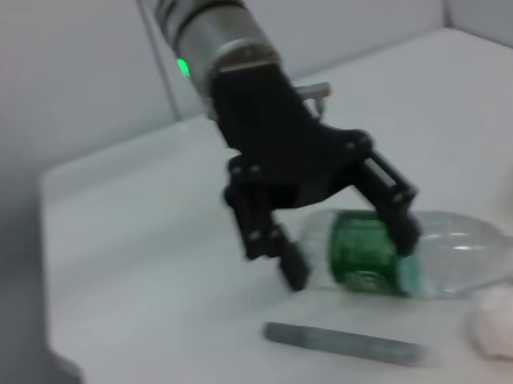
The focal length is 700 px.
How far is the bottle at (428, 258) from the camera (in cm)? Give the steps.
True size ≈ 6.1 cm
Edge pixels: (428, 298), (429, 212)
Size in pixels = sqrt((429 - 428)^2 + (298 - 212)^2) = 86 px
Distance = focal length * true size / size in pixels = 700 * 6.1 / 86 = 49.7 cm
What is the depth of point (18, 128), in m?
0.90
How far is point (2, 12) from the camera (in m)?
0.83
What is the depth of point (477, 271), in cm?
47.8
